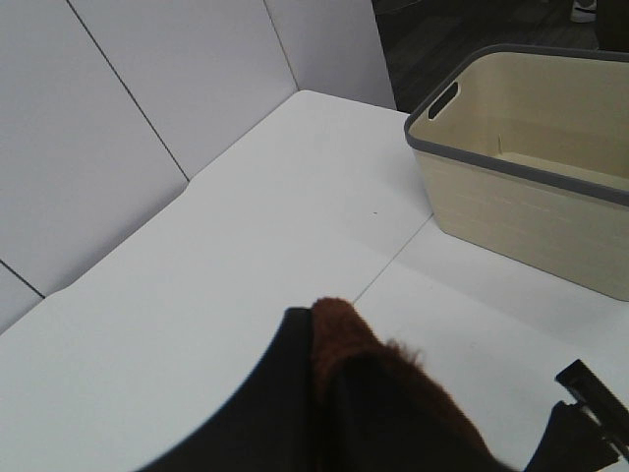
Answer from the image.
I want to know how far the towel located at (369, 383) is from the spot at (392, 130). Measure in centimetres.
I get 101.6cm.

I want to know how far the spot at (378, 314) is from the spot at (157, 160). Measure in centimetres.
I get 62.3cm.

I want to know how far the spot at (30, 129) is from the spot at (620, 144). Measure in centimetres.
I get 97.3cm.

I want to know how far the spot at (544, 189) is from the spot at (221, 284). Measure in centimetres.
I get 58.0cm.

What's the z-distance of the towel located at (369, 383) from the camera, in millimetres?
It's 82mm away.

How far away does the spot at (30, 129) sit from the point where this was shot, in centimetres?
87.4cm, roughly.

